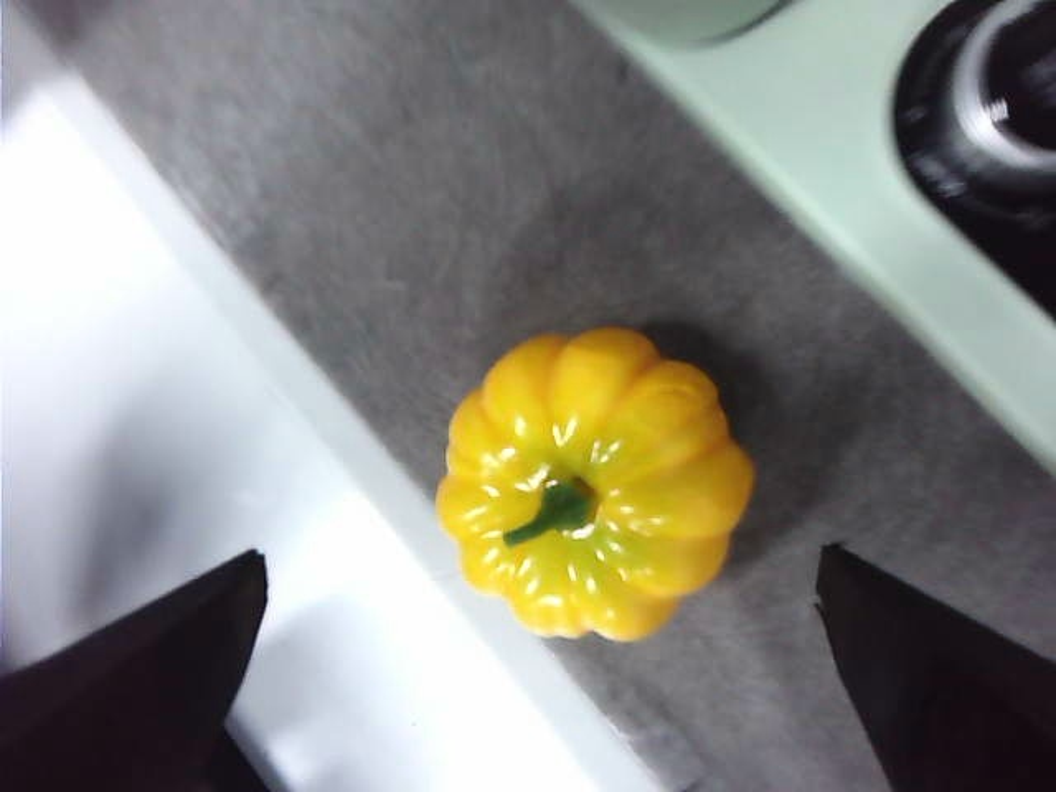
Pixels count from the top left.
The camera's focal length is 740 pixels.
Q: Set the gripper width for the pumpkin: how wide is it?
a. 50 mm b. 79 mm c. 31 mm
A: b. 79 mm
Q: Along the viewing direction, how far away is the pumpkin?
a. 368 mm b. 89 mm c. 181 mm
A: c. 181 mm
